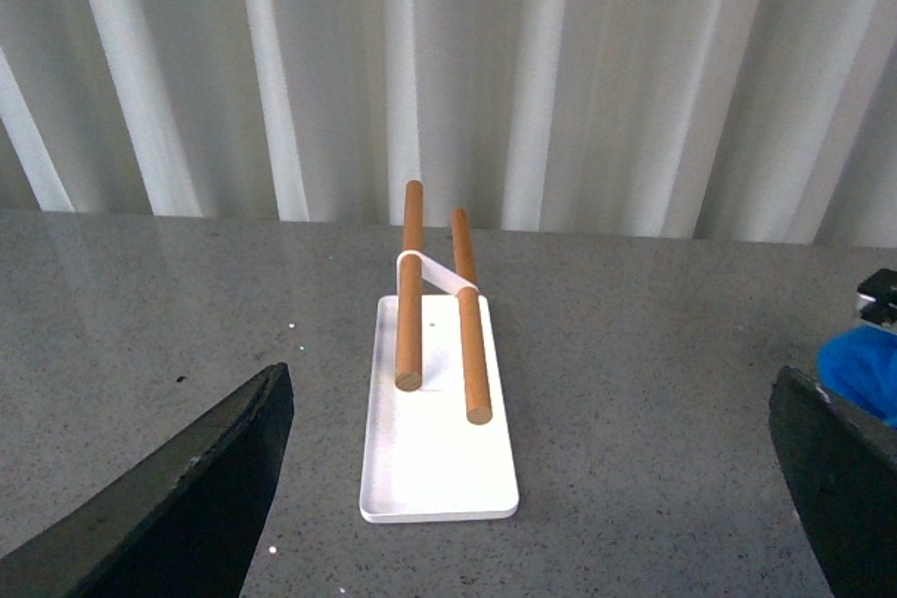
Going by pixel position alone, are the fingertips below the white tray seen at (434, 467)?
no
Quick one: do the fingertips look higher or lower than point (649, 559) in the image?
higher
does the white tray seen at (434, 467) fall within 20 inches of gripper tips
yes
